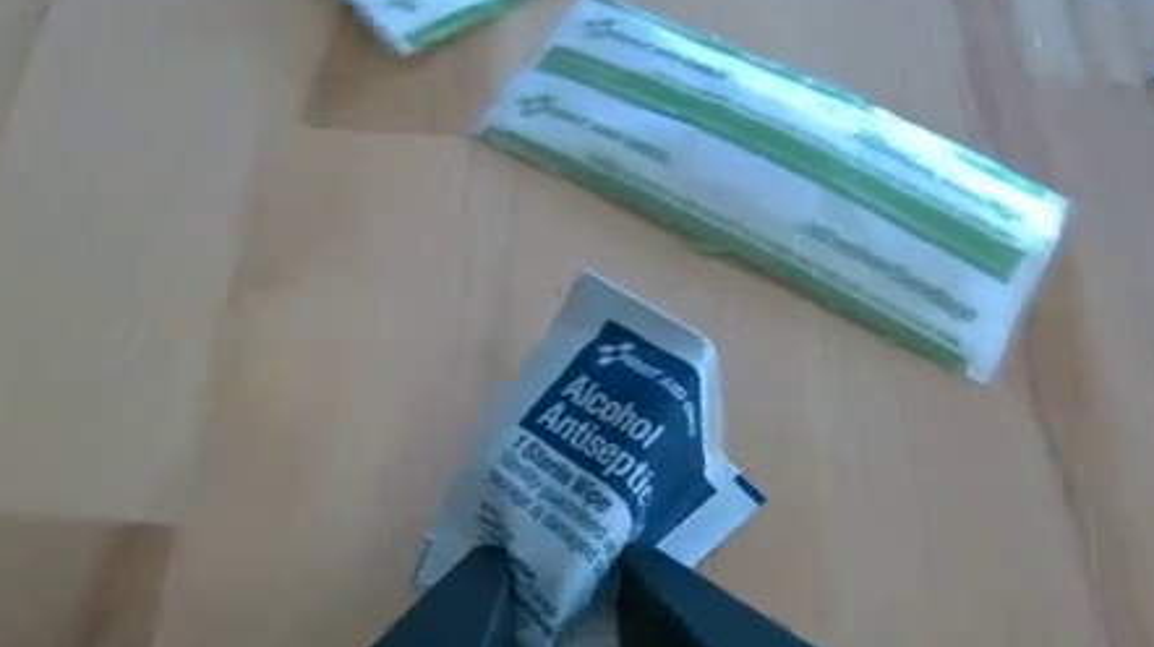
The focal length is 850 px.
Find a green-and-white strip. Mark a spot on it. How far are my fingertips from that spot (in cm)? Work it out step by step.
Where the fingertips would meet: pixel (577, 579), depth ~ 10.9 cm
Green-and-white strip: pixel (800, 181), depth ~ 12.5 cm
Forward = object depth - fingertip depth = 12.5 - 10.9 = 1.6 cm
Right of the fingertips ~ 3.5 cm
Down from the fingertips ~ -5.6 cm
Straight-line distance = sqrt(forward**2 + right**2 + down**2) = sqrt(1.6**2 + 3.5**2 + (-5.6)**2) = 6.8 cm
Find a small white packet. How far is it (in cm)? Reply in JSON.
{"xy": [596, 473], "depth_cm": 9.4}
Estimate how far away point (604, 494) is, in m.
0.093
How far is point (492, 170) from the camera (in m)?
0.124
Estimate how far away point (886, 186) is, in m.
0.126
